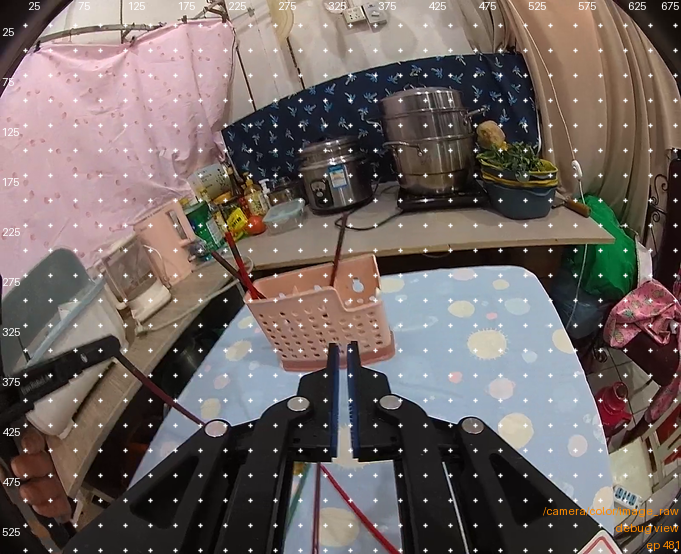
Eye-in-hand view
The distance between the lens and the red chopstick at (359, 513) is 20.4 cm.
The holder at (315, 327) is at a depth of 35.7 cm.
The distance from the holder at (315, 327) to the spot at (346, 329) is 4.2 cm.
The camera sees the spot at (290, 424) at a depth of 6.9 cm.
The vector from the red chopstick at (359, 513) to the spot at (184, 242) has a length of 83.8 cm.
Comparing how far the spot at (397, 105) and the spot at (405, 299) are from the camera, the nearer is the spot at (405, 299).
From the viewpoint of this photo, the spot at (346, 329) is 35.8 cm away.
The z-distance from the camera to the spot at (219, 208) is 101.6 cm.
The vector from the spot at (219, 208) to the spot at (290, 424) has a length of 114.2 cm.
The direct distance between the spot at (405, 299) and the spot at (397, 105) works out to 54.5 cm.
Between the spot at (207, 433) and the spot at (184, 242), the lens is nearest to the spot at (207, 433).
